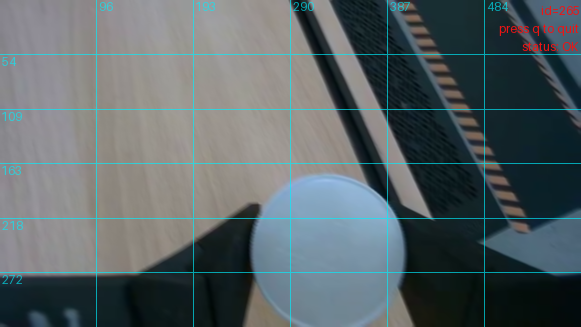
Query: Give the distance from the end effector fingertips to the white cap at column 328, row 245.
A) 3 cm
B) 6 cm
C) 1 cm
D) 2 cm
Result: A
